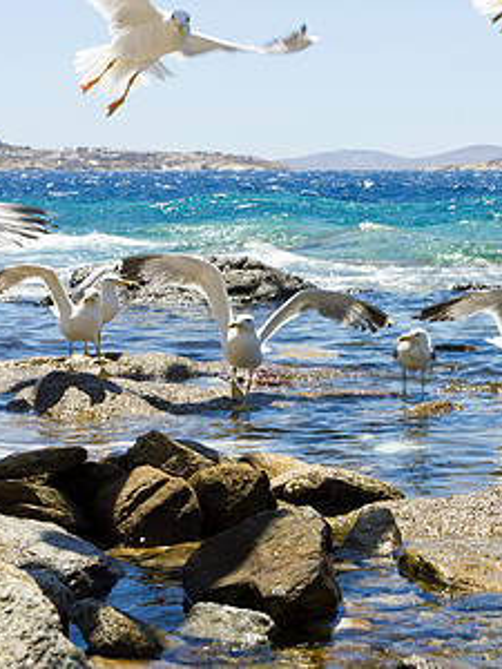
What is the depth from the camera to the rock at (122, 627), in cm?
446.5
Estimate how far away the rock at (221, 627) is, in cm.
478.1
